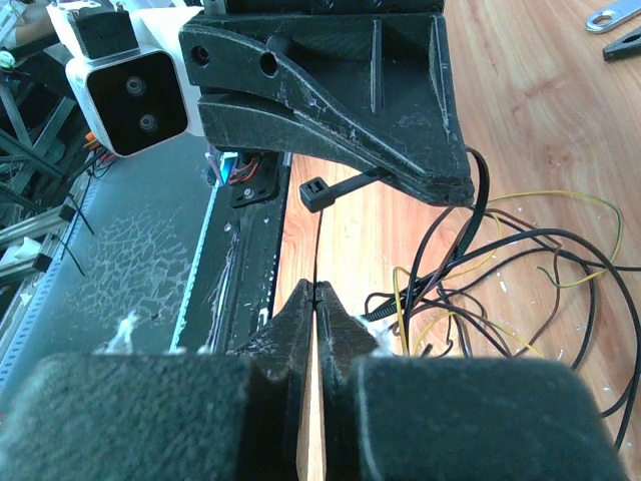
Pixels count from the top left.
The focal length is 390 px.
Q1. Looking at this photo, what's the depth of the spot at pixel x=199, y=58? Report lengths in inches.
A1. Approximately 6.0 inches.

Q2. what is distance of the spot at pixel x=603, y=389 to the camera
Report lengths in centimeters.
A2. Roughly 23.6 centimeters from the viewpoint.

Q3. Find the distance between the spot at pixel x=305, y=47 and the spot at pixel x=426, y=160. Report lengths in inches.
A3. About 3.1 inches, straight-line.

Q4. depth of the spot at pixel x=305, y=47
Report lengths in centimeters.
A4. Close to 15.1 centimeters.

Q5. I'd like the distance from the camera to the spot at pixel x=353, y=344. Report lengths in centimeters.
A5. I'd say 8.6 centimeters.

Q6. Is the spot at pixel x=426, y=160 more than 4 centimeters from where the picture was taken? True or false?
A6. true

